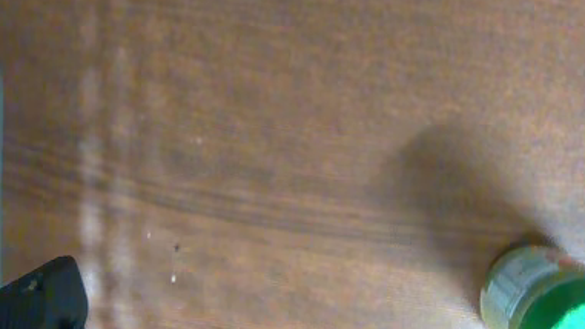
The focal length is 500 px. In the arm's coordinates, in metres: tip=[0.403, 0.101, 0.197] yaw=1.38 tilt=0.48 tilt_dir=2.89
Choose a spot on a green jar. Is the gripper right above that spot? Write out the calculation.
Green jar: at (547, 300)
Where the gripper would land: (326, 170)
Error right in the image ≈ 0.105 m
Error up in the image ≈ -0.055 m
Image right, in the arm's axes = (cos(yaw), sin(yaw)) = (cos(1.38), sin(1.38)) = (0.190, 0.982)
Image up, in the arm's axes = (-sin(yaw), cos(yaw)) = (-0.982, 0.190)
Move = error right * image right + error up * image up = 0.105 * (0.190, 0.982) + (-0.055) * (-0.982, 0.190) = (0.074, 0.093) m
Target = tip + move = (0.403, 0.101) + (0.074, 0.093) = (0.477, 0.194) m
Length of the move = sqrt(0.074^2 + 0.093^2) = 0.119 m
Lined up (within 0.02 m)? 0.119 >= 0.02, so no
